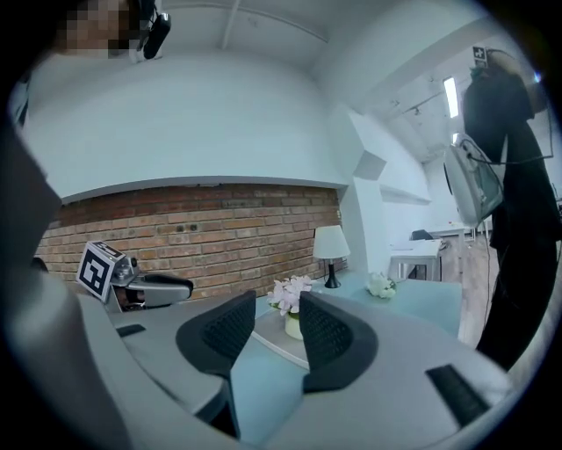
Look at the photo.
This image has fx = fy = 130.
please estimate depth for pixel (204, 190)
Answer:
64.8 cm
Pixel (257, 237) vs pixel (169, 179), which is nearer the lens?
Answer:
pixel (169, 179)
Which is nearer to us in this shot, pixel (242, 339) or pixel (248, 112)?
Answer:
pixel (242, 339)
